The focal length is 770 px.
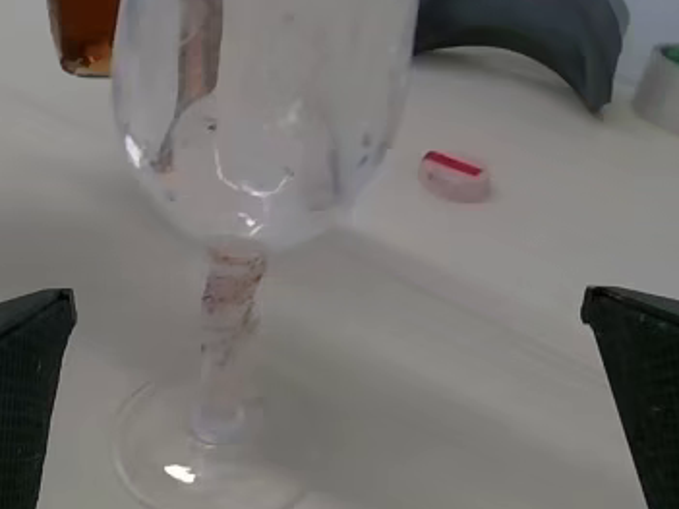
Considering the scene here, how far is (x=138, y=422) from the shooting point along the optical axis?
24.4cm

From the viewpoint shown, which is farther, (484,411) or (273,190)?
(484,411)

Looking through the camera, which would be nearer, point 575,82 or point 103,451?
point 103,451

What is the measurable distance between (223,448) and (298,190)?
0.107 meters

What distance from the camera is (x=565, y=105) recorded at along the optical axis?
57.7cm

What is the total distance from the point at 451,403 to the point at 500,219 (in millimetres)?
153

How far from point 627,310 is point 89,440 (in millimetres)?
185

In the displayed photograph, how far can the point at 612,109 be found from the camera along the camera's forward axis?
585 millimetres

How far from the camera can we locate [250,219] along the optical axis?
0.572 ft

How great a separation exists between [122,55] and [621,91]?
1.746 ft

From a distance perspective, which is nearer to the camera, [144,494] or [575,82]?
[144,494]

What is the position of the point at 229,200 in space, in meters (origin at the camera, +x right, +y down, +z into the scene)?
(-0.025, -0.012, 0.171)

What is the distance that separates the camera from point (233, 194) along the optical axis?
170mm

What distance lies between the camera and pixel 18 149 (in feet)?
1.237

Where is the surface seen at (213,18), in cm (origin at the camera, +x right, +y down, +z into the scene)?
(-2.5, -4.8, 15.2)

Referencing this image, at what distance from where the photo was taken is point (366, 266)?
1.140 feet

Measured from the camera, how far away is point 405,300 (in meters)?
0.330
